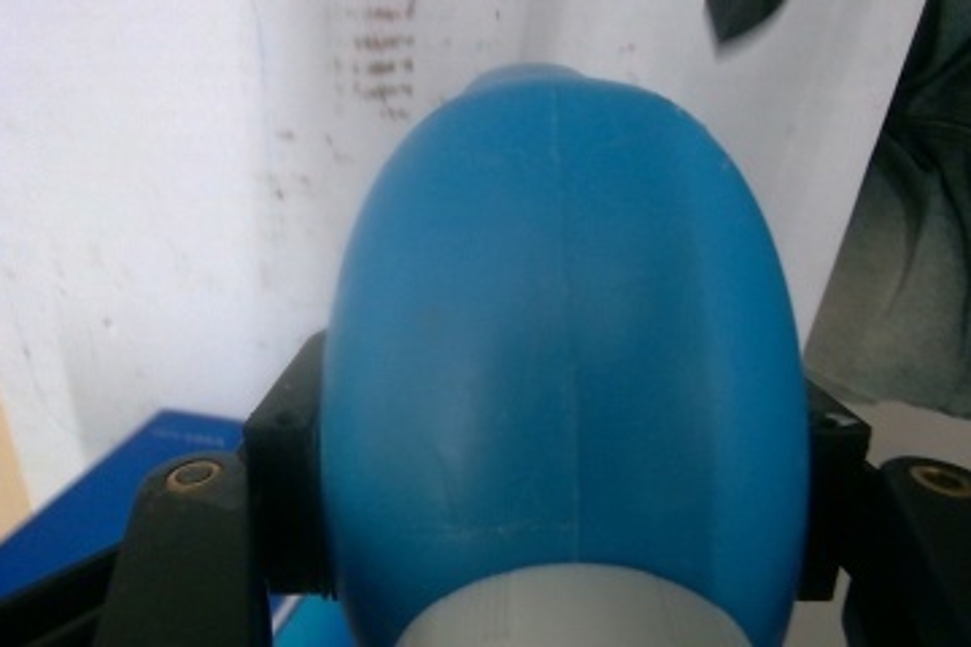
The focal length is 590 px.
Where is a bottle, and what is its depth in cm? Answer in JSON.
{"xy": [559, 365], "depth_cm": 6.5}
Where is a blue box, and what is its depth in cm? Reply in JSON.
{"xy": [120, 486], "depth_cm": 31.5}
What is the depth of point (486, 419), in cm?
6.5
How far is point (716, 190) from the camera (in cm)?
7.2
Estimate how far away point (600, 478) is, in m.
0.063
